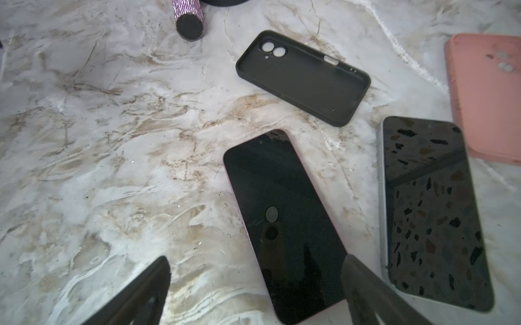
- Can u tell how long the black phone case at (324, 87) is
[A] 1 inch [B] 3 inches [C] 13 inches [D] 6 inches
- [D] 6 inches
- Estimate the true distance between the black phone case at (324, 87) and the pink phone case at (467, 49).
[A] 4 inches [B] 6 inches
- [B] 6 inches
